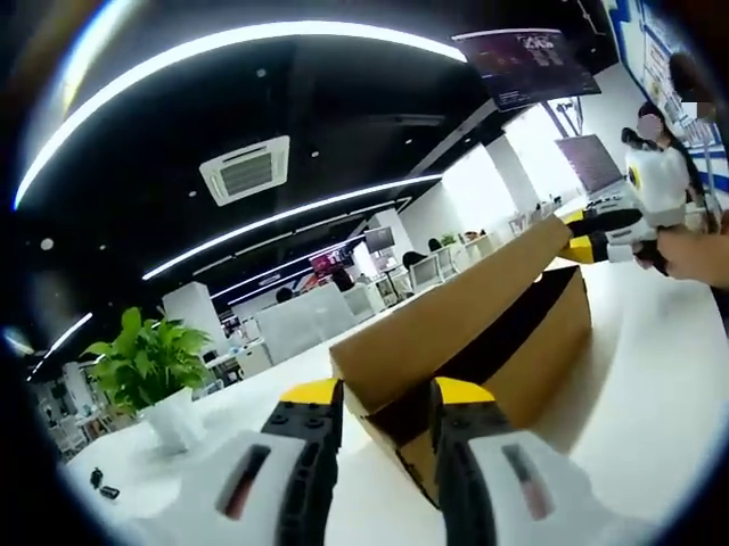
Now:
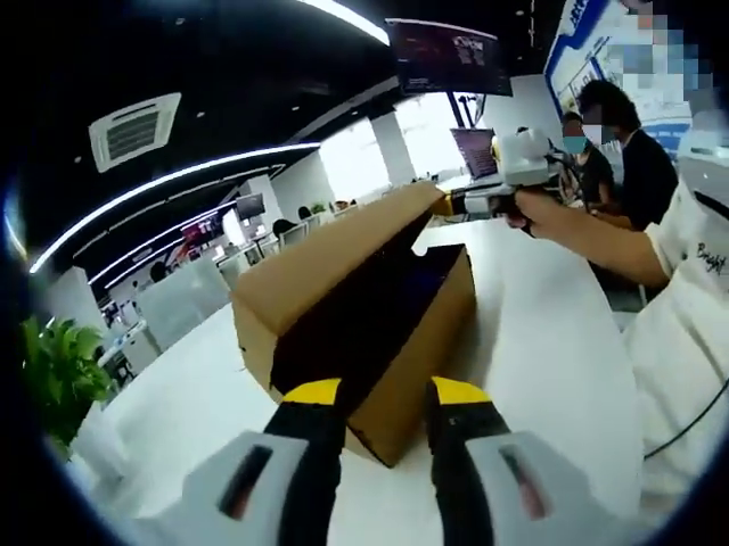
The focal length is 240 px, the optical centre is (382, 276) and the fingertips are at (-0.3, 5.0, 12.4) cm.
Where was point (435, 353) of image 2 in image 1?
[533, 388]
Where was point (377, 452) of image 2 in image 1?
[426, 484]
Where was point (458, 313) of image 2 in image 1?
[568, 345]
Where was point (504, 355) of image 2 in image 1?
[612, 389]
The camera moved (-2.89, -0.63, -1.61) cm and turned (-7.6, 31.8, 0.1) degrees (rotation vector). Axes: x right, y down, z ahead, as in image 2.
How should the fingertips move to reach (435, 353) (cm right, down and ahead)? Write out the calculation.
Match in image 1: (533, 388)
Lens distortion: too large to triangulate
Depth ≈ 22.8 cm
Right of the camera ≈ 5.4 cm
Down from the camera ≈ 7.7 cm
Offset = (right, down, depth) - fingertips = (5.4, 7.7, 22.8) - (-0.3, 5.0, 12.4) = (5.7, 2.7, 10.4) cm
Between the fingers? no
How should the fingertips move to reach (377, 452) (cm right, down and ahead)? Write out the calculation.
Match in image 1: (426, 484)
Lens distortion: too large to triangulate
Depth ≈ 14.8 cm
Right of the camera ≈ -0.3 cm
Down from the camera ≈ 13.5 cm
Offset = (right, down, depth) - fingertips = (-0.3, 13.5, 14.8) - (-0.3, 5.0, 12.4) = (0.0, 8.5, 2.4) cm
Between the fingers? no
